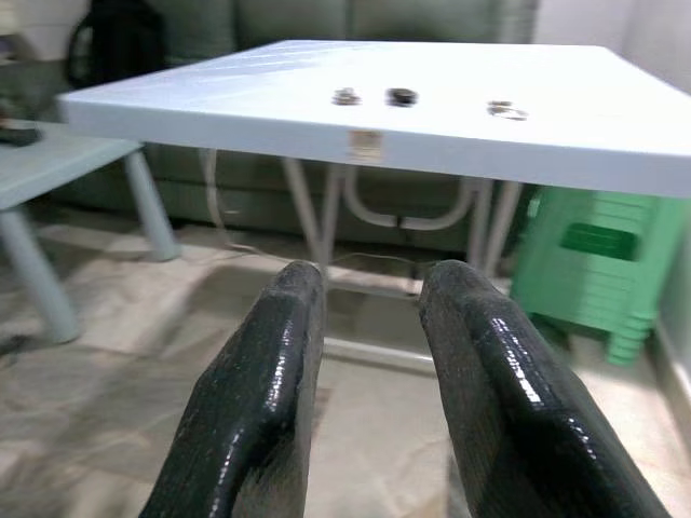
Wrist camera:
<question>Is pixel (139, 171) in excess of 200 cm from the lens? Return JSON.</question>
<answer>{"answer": false}</answer>
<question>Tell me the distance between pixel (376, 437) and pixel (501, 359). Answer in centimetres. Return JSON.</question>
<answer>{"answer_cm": 94.5}</answer>
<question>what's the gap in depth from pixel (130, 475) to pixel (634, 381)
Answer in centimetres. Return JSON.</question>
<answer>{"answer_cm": 17.6}</answer>
